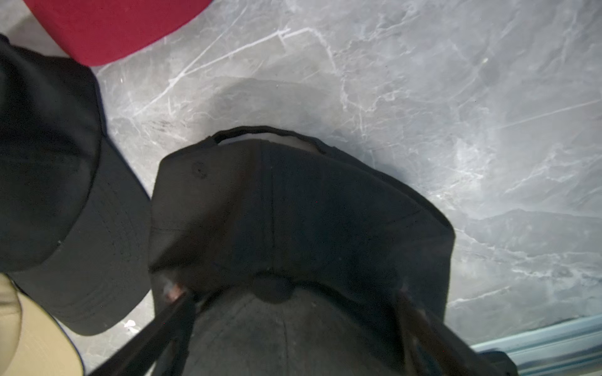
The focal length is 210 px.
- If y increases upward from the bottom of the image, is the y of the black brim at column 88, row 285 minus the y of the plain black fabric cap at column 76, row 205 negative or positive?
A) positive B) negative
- B) negative
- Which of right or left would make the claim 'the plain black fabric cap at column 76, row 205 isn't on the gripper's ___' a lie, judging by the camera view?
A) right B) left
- B) left
